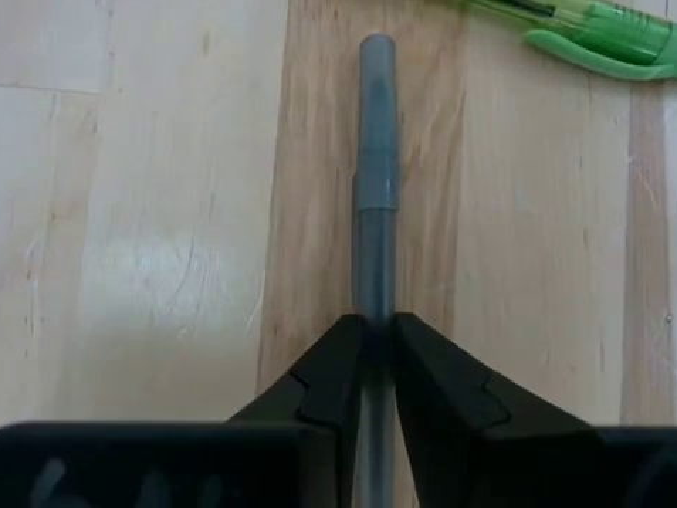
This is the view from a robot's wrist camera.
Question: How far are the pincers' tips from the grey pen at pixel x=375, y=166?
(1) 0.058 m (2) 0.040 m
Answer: 2

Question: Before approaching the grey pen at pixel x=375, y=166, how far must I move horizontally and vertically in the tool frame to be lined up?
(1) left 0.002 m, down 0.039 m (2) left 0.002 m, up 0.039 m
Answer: 2

